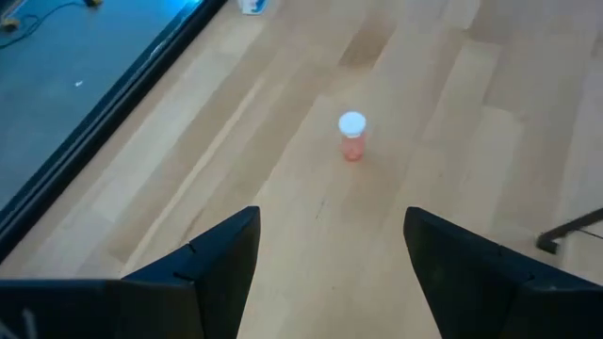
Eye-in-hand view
Which way, and how far, should the hand shift sideways to be centered on the small pale bottle? Answer in a sentence.
=> In the left-right direction, the small pale bottle is displaced from the claw by 37 millimeters to the right.
If the gripper moves 80 millimeters in the direction it points, is it still short of the small pale bottle, or not?
=> yes
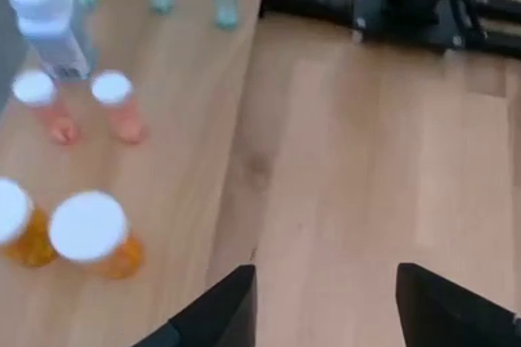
Which way, and how far, should the hand shift sideways to be centered on the white bottle at pixel column 49, row 17? Answer in a sentence.
=> In the left-right direction, the white bottle at pixel column 49, row 17 is displaced from the claw by 195 millimeters to the left.
If the gripper moves 100 millimeters in the direction it points, is it still short of the white bottle at pixel column 49, row 17, or not?
=> yes
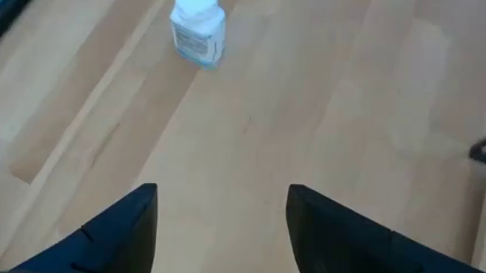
Which way, and how far, should the hand shift sideways to be centered on the bottle? Answer in a sentence.
=> In the left-right direction, the bottle is displaced from the claw by 3 millimeters to the left.
If the gripper moves 200 millimeters in the direction it points, is it still short of the bottle, or not?
=> yes
